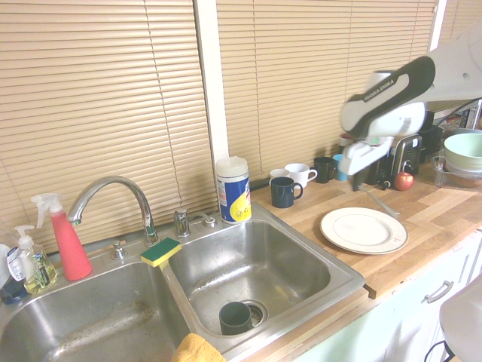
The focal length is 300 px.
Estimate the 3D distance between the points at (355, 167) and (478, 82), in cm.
37.7
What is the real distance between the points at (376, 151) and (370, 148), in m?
0.072
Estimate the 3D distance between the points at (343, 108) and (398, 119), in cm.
11.3
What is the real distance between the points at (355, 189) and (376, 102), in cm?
36.8
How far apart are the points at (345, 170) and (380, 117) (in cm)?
21.4
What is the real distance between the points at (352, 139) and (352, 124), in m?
0.039
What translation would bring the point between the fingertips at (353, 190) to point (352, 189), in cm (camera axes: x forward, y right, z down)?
-0.9, -0.6, -0.3
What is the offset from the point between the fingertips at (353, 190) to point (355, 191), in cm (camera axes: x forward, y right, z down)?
-1.4, -0.1, 0.2
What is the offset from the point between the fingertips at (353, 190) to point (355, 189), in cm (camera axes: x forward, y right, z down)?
-1.7, -0.2, -0.3
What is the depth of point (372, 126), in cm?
61.5
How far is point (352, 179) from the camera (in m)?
0.863
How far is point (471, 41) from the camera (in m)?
0.413
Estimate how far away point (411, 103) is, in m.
0.511
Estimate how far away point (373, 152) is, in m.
0.825
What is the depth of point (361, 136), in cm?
63.9
